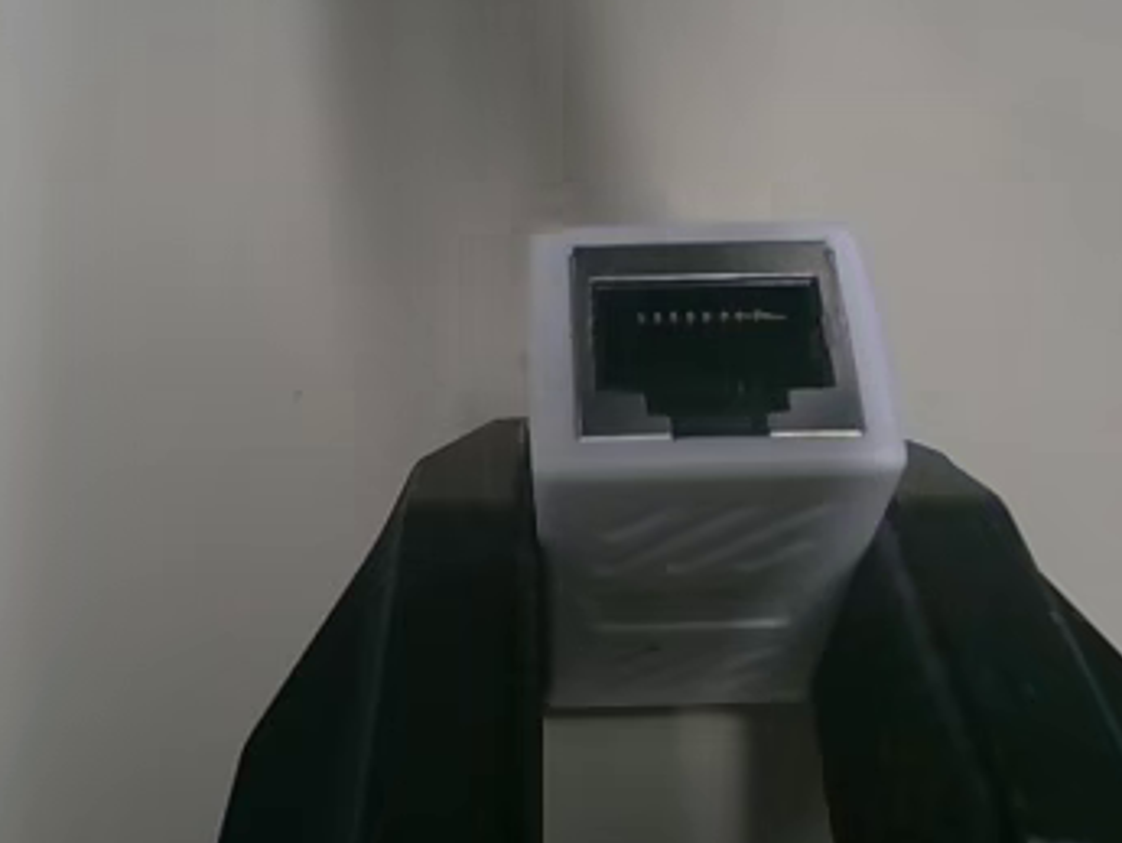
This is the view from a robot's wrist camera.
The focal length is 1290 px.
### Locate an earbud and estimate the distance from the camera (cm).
I don't see any earbud in this image.

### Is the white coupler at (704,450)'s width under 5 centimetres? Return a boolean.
True

